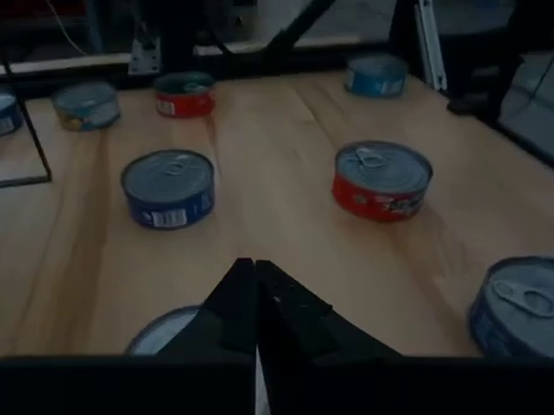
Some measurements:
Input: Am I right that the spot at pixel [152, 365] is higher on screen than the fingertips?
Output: No.
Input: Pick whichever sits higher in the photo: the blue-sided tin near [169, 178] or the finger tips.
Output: In the photo, the blue-sided tin near [169, 178] appears higher than the finger tips.
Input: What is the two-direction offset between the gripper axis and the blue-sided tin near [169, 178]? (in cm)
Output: In the gripper's frame, pointing the fingers straight at the blue-sided tin near [169, 178] calls for a shift of 6.2 cm left and 3.4 cm down.
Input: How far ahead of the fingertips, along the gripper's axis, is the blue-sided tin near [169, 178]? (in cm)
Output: 24.1 cm ahead.
